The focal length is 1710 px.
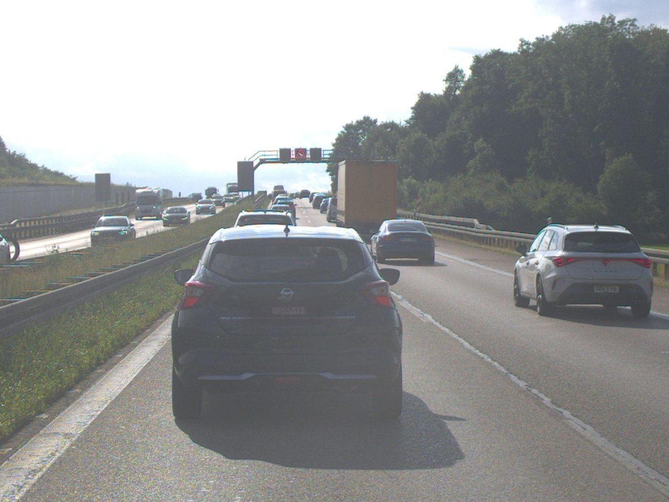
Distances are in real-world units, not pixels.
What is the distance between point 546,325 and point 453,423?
12263mm

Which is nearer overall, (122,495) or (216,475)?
(122,495)

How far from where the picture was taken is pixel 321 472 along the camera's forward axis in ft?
34.4

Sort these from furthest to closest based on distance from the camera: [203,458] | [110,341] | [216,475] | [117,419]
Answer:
[110,341], [117,419], [203,458], [216,475]

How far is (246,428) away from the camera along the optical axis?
12556 millimetres

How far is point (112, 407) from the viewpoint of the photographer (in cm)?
1389

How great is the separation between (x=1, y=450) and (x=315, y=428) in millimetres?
2469

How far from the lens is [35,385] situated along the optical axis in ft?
44.5

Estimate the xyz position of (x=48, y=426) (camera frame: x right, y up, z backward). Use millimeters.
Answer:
(-2101, -1277, -12566)

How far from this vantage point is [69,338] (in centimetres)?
1578

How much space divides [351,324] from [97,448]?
2.06 meters

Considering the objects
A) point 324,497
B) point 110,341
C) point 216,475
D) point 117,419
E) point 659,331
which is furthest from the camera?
point 659,331

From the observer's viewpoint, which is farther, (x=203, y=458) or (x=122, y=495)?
(x=203, y=458)

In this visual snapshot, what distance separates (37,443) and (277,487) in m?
2.47

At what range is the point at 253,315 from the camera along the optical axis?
40.3 feet

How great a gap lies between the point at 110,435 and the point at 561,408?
385 cm

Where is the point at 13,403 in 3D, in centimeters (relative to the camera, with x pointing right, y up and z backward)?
(-236, -111, -1256)

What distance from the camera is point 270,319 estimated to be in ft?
40.3

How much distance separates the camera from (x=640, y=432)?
1251 centimetres

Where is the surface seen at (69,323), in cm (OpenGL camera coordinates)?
(-254, -69, -1638)

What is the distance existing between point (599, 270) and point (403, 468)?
15.7m

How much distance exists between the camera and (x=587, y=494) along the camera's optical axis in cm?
963
